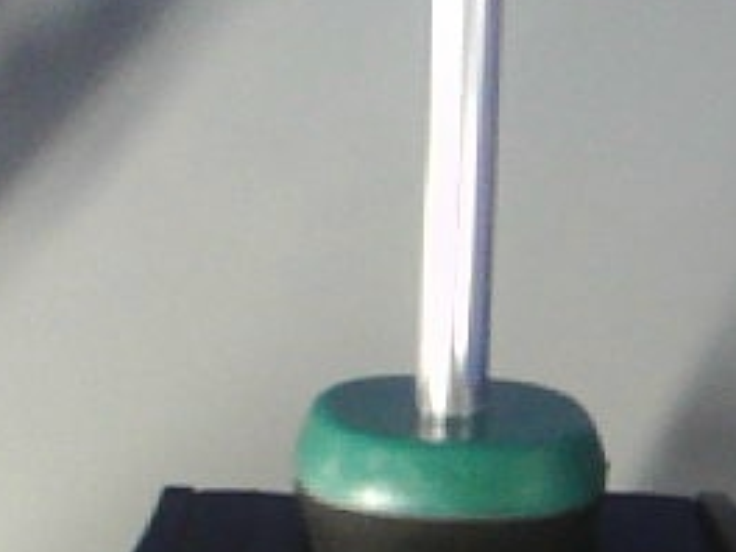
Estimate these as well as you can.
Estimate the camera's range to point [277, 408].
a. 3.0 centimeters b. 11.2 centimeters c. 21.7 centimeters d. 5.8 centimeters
c.
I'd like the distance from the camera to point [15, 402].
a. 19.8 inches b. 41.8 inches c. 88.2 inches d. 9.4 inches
d.
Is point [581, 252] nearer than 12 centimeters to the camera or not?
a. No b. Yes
a.
